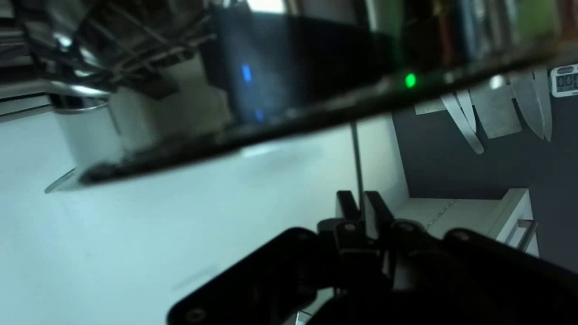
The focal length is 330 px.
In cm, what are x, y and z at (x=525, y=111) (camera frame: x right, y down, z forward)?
(51.6, -11.3, 72.6)

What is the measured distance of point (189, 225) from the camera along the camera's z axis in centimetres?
54.8

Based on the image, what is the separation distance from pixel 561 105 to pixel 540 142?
9.1 centimetres

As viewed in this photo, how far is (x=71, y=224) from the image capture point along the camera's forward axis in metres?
0.44

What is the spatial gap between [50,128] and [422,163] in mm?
871

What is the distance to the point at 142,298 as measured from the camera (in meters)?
0.49

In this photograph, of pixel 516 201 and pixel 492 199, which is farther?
pixel 492 199

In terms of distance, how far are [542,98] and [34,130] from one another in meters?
0.90

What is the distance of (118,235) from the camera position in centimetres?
47.6

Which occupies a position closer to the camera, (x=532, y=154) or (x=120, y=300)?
(x=120, y=300)

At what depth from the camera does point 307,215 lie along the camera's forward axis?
2.396ft

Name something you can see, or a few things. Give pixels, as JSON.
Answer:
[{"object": "thin rod", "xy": [357, 157]}]

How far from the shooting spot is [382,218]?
13.4 centimetres

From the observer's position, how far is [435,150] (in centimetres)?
91.8

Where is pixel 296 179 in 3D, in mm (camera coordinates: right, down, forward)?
(13, 36, 713)

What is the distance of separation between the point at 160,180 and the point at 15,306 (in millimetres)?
228

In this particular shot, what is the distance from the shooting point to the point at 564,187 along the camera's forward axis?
74.5 cm

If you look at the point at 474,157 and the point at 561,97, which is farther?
the point at 474,157
